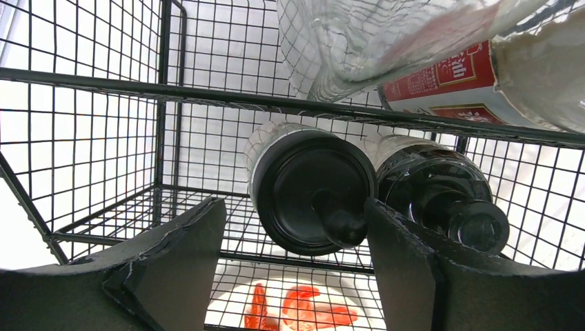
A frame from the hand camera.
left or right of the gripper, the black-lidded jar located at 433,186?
right

